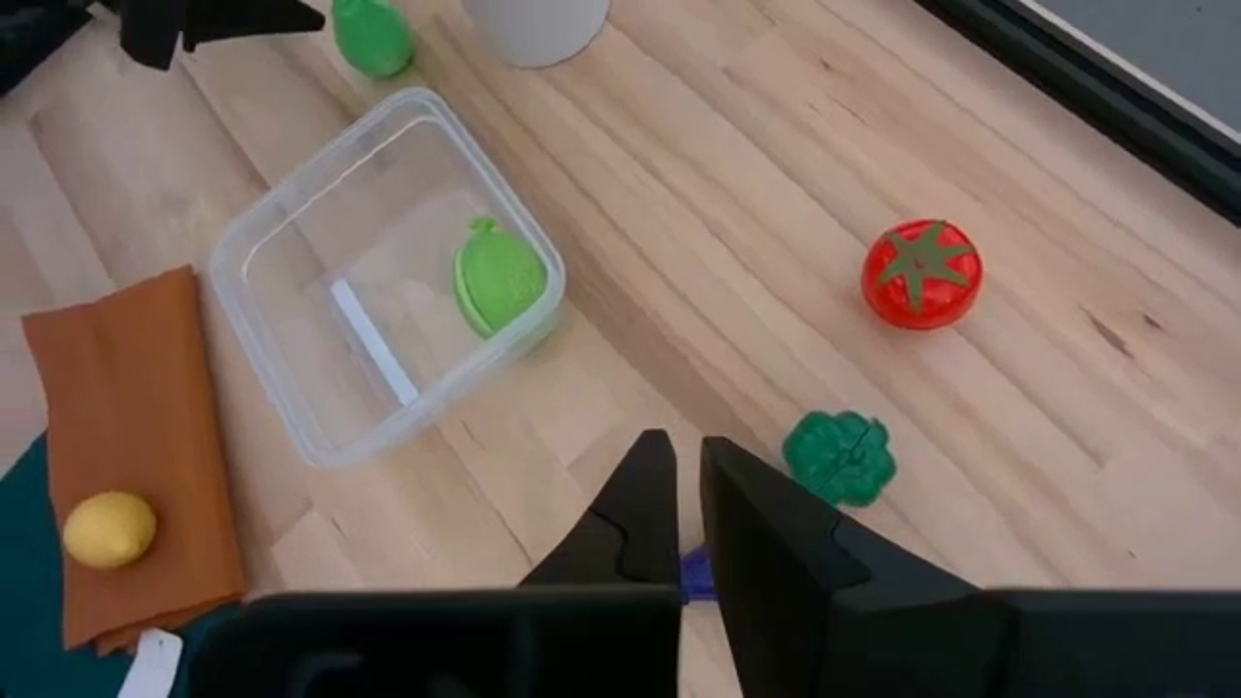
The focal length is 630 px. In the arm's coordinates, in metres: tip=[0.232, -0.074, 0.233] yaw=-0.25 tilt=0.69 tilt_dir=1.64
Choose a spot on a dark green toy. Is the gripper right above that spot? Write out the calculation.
Dark green toy: at (838, 456)
Where the gripper would land: (750, 517)
Offset right in the image ~ 0.042 m
Offset up in the image ~ 0.024 m
Image right, in the arm's axes = (cos(yaw), sin(yaw)) = (cos(-0.25), sin(-0.25)) = (0.969, -0.247)
Image up, in the arm's axes = (-sin(yaw), cos(yaw)) = (0.247, 0.969)
Move = offset right * image right + offset up * image up = 0.042 * (0.969, -0.247) + 0.024 * (0.247, 0.969) = (0.047, 0.013) m
New position = tip + move = (0.232, -0.074) + (0.047, 0.013) = (0.279, -0.061) m
Length of the move = sqrt(0.047**2 + 0.013**2) = 0.049 m
Lined up (within 0.02 m)? 0.049 >= 0.02, so no
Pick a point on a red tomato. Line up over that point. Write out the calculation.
Red tomato: at (923, 262)
Where the gripper would land: (750, 517)
Offset right in the image ~ 0.090 m
Offset up in the image ~ 0.115 m
Image right, in the arm's axes = (cos(yaw), sin(yaw)) = (cos(-0.25), sin(-0.25)) = (0.969, -0.247)
Image up, in the arm's axes = (-sin(yaw), cos(yaw)) = (0.247, 0.969)
Move = offset right * image right + offset up * image up = 0.090 * (0.969, -0.247) + 0.115 * (0.247, 0.969) = (0.116, 0.089) m
New position = tip + move = (0.232, -0.074) + (0.116, 0.089) = (0.348, 0.015) m
Length of the move = sqrt(0.116**2 + 0.089**2) = 0.146 m
Lined up before moving (within 0.02 m)? 0.146 >= 0.02, so no
